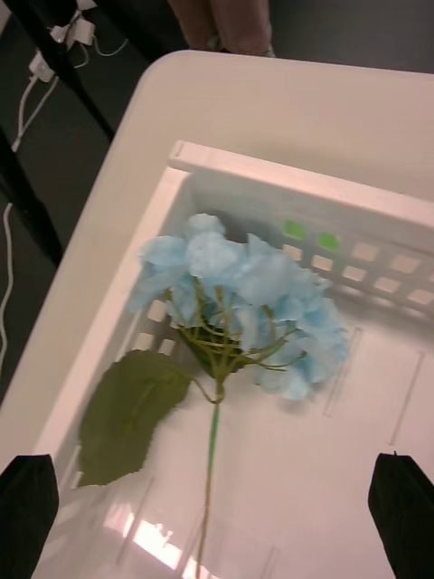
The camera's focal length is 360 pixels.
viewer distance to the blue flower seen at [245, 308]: 215 millimetres
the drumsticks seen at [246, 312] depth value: no drumsticks in this image
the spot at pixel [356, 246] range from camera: 234 millimetres
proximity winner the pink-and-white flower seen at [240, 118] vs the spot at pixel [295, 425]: not in this picture
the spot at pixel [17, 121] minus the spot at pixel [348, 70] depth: 1178 millimetres
